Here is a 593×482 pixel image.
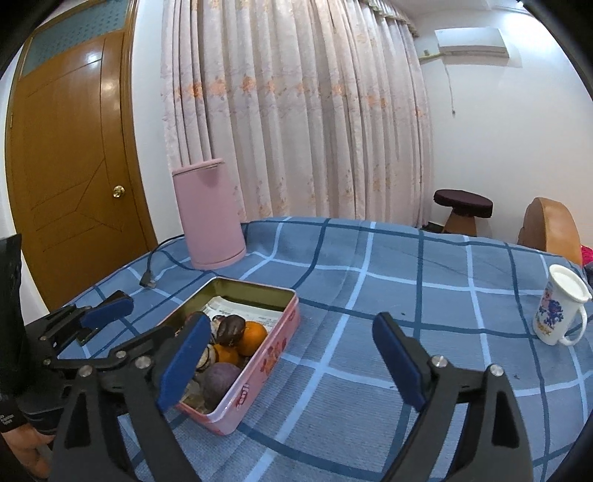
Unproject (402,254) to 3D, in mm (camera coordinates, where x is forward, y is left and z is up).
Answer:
(392, -213, 0)

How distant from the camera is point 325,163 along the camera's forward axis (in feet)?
4.44

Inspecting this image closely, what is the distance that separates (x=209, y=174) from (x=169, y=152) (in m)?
0.64

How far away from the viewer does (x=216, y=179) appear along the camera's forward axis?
0.42 m

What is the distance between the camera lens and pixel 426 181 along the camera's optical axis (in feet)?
6.63

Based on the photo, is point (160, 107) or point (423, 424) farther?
point (160, 107)

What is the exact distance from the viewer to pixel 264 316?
1.060ft

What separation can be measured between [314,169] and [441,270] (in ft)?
3.73

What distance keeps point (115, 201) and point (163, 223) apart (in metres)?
0.30

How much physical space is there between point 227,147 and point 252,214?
390 millimetres

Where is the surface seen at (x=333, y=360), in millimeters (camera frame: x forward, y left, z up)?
(241, -50, -124)

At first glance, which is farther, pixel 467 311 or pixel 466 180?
pixel 466 180

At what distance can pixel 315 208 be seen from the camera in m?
1.42

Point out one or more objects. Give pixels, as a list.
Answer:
- white mug (559,307)

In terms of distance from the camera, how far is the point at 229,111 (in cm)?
95.0

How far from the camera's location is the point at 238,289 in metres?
0.35

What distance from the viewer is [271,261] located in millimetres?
484
